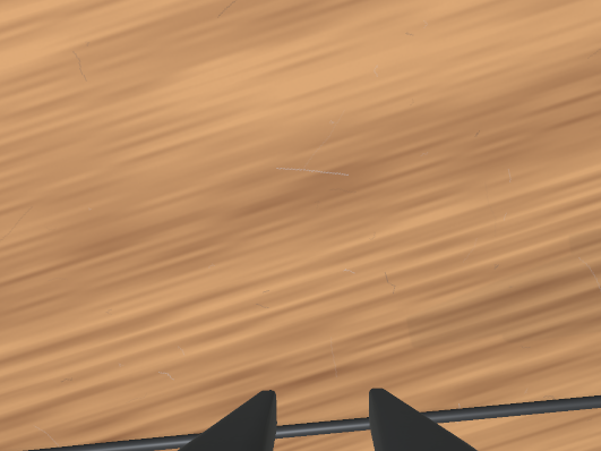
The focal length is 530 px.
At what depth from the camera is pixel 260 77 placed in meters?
0.14

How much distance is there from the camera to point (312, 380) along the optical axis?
164 mm

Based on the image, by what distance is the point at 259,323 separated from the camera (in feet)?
0.52

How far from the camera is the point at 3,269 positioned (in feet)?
0.50

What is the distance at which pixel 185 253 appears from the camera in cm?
15.3

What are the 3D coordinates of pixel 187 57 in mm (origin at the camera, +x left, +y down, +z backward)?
(30, -45, -139)

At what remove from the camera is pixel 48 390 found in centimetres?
16.2

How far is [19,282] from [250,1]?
0.335ft

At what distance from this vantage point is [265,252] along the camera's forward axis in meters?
0.15

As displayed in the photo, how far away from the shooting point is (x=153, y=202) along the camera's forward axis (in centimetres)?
14.9

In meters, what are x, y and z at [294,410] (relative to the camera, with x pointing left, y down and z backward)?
(0.002, 0.058, -0.167)

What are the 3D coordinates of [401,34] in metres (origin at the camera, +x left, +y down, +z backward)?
(-0.027, -0.051, -0.139)

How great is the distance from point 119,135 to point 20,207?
35 mm

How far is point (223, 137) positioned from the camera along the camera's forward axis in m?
0.14
